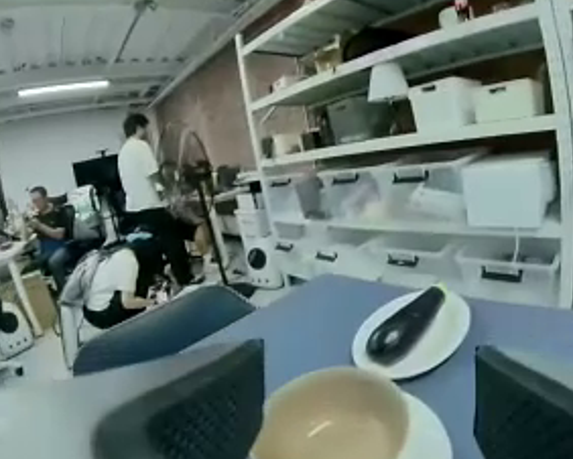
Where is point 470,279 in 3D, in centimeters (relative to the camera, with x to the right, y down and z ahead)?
(74.0, 22.1, 110.8)

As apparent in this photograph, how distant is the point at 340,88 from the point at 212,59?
2.527 m

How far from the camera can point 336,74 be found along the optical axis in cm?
143.2

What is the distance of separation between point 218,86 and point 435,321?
3.896 meters

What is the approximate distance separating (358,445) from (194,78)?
4702 mm

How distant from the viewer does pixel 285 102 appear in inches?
78.47

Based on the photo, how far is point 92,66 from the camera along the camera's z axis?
3710 mm

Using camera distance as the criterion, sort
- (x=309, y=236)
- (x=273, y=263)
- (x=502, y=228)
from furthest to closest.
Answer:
(x=273, y=263)
(x=309, y=236)
(x=502, y=228)

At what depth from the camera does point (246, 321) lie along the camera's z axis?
0.484 meters

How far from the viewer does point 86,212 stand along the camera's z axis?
425.3 cm

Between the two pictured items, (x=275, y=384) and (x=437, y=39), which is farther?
(x=437, y=39)

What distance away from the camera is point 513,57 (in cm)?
117.2

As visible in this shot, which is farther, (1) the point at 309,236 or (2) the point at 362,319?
(1) the point at 309,236

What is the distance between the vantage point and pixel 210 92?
12.519 ft

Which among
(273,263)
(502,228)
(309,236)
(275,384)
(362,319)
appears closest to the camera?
(275,384)

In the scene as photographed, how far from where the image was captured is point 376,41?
3.939 ft

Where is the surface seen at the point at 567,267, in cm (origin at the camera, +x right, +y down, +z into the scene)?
(101.5, 16.8, 83.2)

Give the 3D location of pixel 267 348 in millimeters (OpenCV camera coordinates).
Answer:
(-29, 155, 402)

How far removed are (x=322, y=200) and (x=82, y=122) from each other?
5.075m

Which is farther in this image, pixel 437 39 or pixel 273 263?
pixel 273 263

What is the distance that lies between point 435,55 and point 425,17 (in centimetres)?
52.9

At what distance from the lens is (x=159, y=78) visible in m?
4.792

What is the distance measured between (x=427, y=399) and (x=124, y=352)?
0.439 meters
